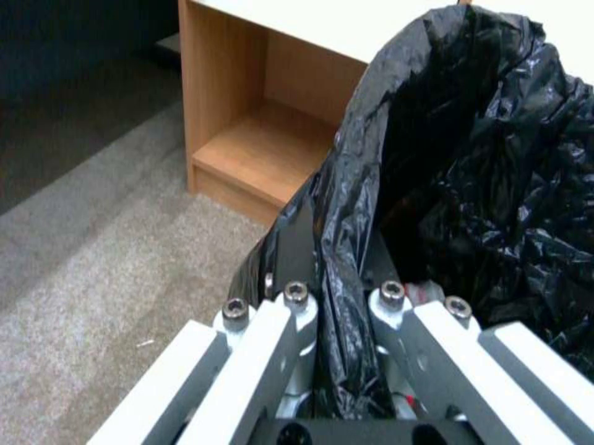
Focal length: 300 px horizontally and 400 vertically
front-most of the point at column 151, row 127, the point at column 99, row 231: point at column 99, row 231
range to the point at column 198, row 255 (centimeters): 50.6
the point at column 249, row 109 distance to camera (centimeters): 71.4
